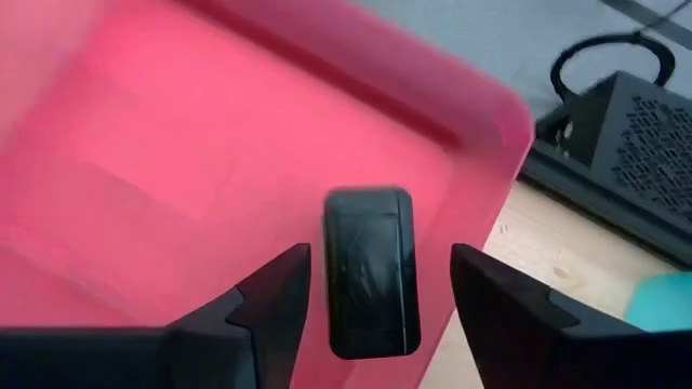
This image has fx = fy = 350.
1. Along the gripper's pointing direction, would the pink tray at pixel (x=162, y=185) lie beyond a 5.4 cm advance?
Yes.
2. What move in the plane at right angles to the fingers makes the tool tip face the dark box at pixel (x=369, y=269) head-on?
Left by 0.4 cm, down by 0.7 cm.
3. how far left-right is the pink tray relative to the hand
Left by 11.6 cm.
